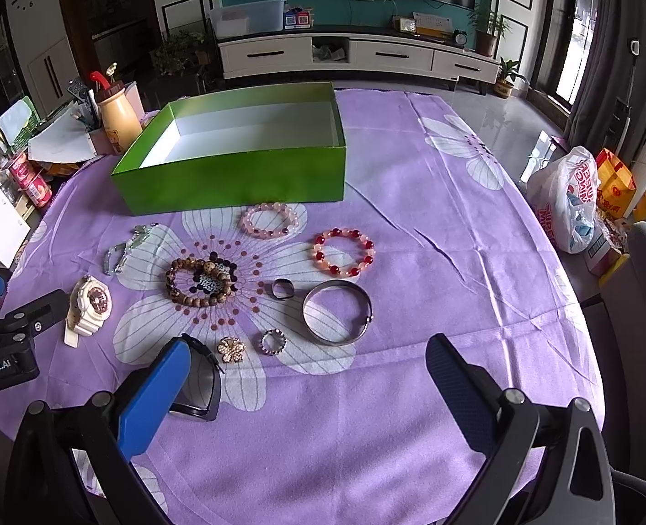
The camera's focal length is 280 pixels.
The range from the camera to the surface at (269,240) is 0.284 meters.
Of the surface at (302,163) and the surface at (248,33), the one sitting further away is the surface at (248,33).
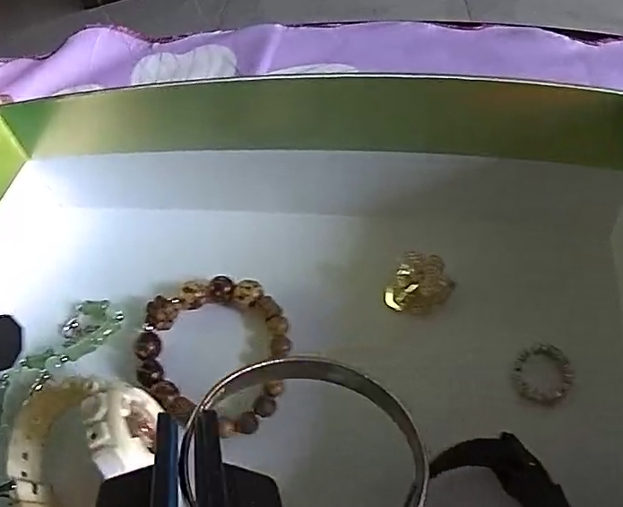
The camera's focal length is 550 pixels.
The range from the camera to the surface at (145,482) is 0.089 meters.
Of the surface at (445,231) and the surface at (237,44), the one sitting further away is the surface at (237,44).
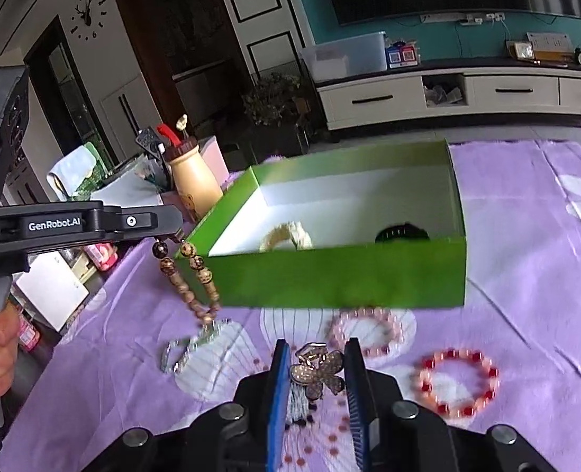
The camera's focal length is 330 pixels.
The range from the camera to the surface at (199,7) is 3.015 meters.
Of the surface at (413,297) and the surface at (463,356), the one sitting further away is the surface at (413,297).
